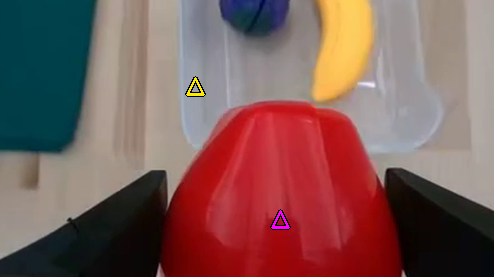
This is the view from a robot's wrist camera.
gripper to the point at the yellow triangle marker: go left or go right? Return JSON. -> {"value": "left"}
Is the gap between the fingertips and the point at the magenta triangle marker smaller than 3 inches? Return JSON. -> {"value": true}
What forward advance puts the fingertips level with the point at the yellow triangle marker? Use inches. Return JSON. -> {"value_in": 8}
